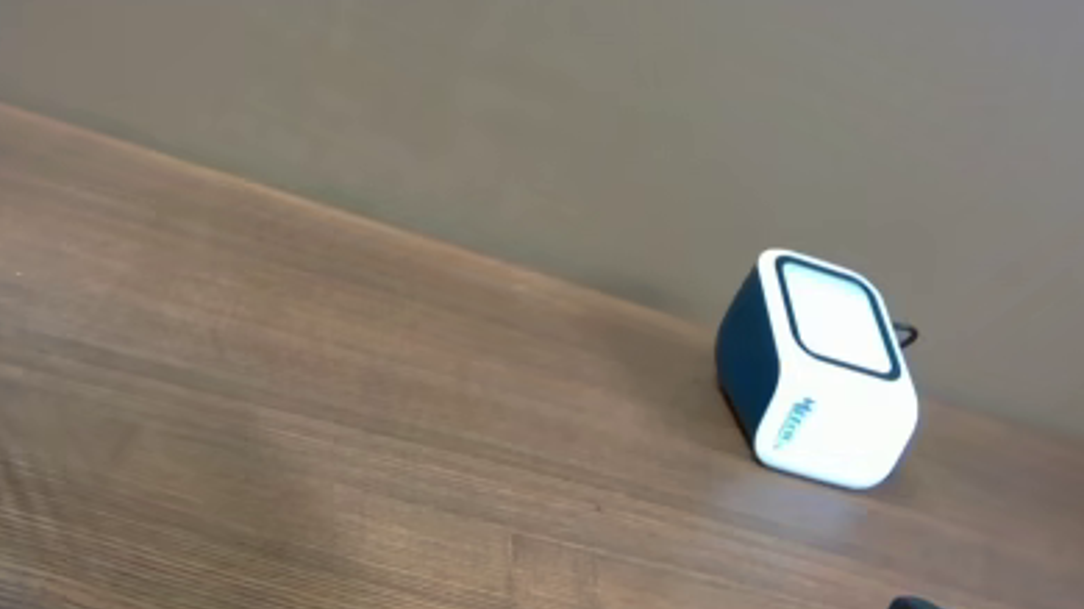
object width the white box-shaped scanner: 119 mm
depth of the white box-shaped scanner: 495 mm
